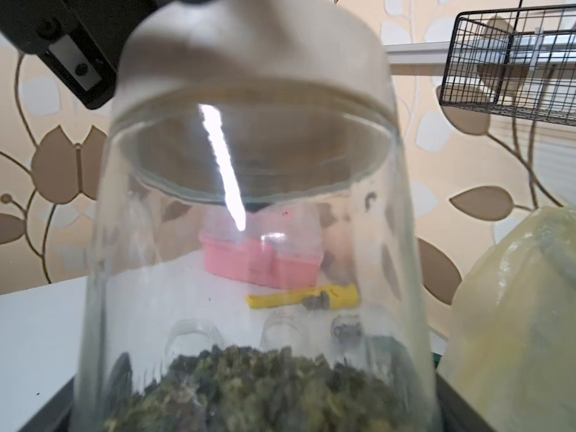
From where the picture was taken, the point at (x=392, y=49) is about 0.59 metres away.
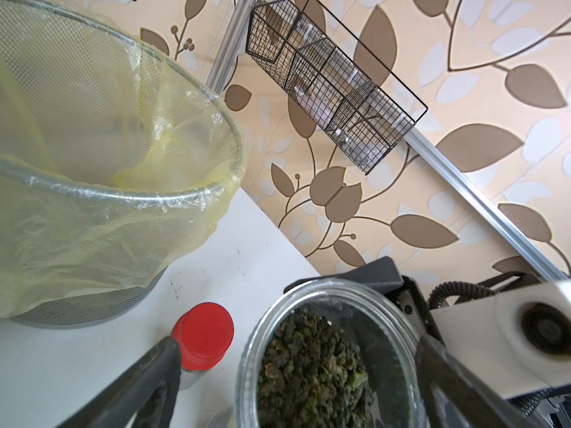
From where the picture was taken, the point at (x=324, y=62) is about 0.55 metres away.
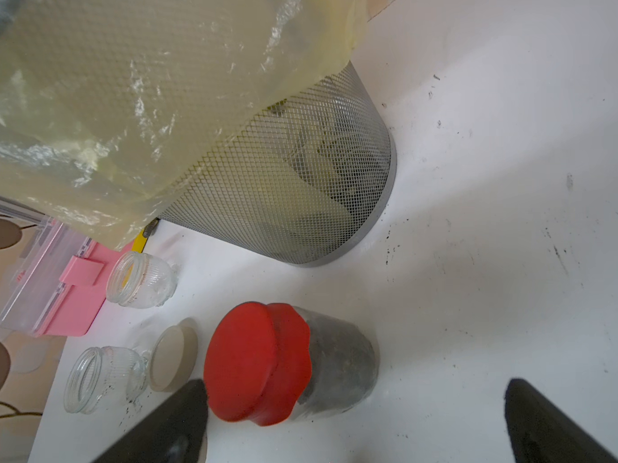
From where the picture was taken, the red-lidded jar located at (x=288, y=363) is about 0.19 metres away.
